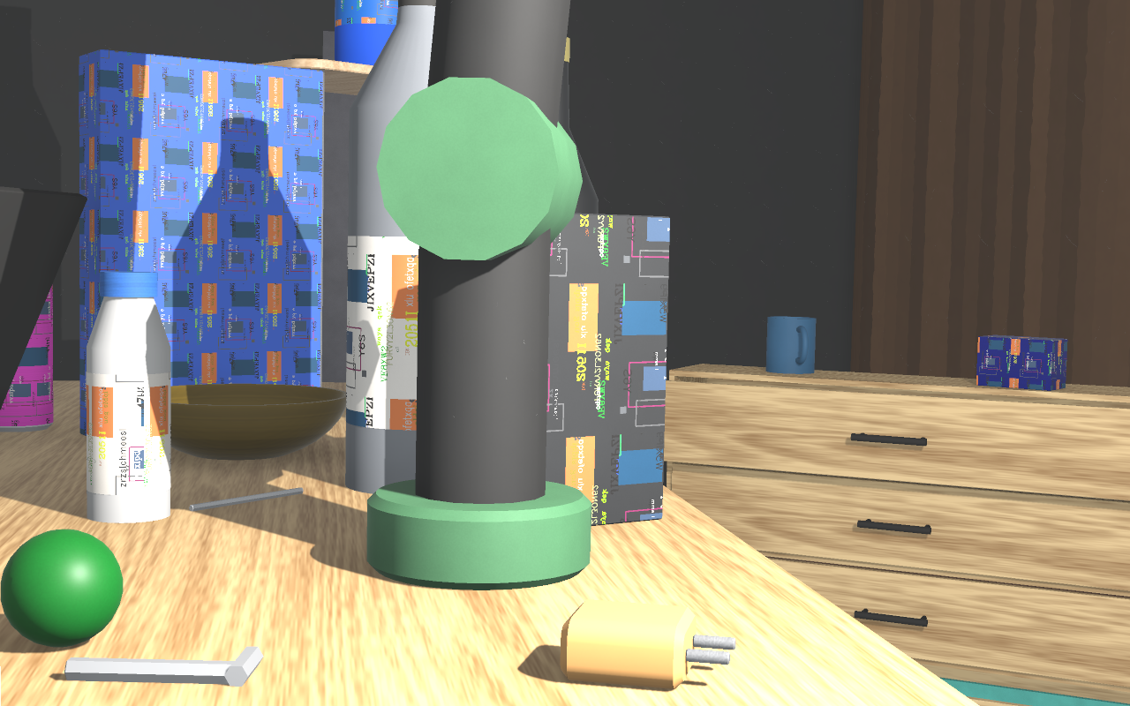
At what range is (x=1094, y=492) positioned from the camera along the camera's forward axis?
2050mm

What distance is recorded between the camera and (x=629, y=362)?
79.0cm

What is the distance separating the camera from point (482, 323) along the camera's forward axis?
0.643 m

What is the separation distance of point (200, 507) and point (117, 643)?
0.274 metres

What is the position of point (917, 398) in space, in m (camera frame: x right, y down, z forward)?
(0.523, 0.067, 2.146)

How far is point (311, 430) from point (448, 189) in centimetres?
40.5

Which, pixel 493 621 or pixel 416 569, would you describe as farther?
pixel 416 569

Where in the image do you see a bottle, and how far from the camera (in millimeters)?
(128,403), 763 millimeters

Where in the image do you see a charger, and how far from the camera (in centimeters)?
(636,644), 49.1 centimeters

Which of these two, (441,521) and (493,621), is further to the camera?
(441,521)

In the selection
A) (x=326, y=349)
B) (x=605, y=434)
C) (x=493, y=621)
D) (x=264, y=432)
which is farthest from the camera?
(x=326, y=349)

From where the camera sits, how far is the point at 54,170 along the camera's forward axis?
3.798m

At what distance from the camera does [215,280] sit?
1.114 metres

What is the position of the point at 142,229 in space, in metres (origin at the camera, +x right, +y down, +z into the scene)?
(-0.315, -0.092, 1.079)

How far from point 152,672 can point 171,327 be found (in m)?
0.641

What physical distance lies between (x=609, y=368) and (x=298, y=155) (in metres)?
0.463

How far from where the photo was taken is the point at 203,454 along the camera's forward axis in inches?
38.85

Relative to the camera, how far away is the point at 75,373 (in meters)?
3.854

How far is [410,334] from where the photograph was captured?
0.860 metres
